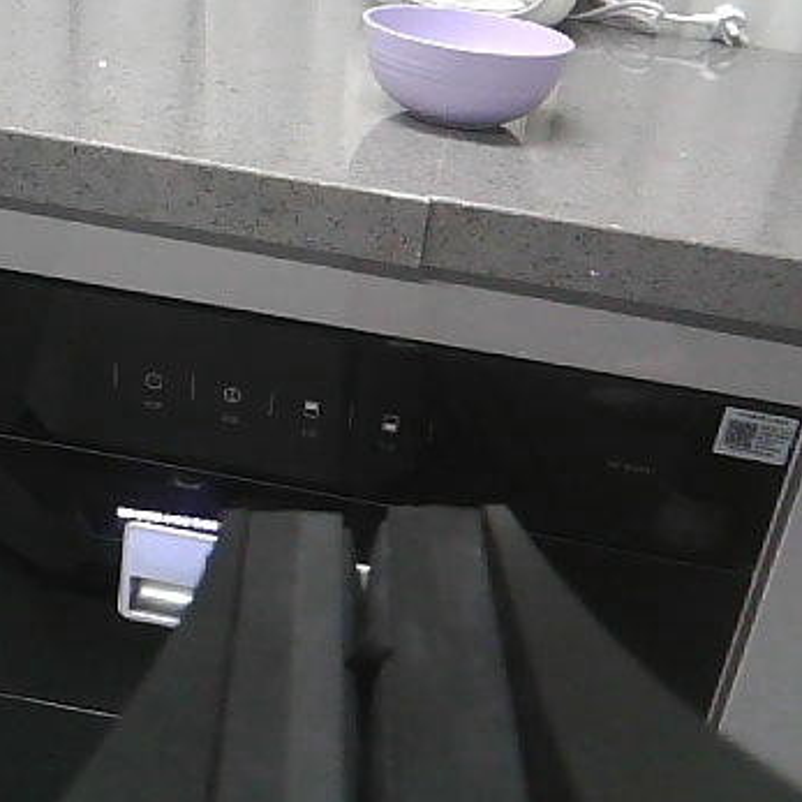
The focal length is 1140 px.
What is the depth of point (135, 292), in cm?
65.6
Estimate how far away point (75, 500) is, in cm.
71.6
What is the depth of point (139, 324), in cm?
66.3
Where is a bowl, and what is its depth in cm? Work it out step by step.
Location: (468, 70)
Opposite edges: (371, 56), (554, 82)
Span in the image = sqrt((554 - 371)^2 + (82 - 56)^2) = 185 px
Physical span: about 11.3 cm
Distance from the camera = focal length * physical span / span in the image = 1140 * 11.3 / 185 = 69.6 cm
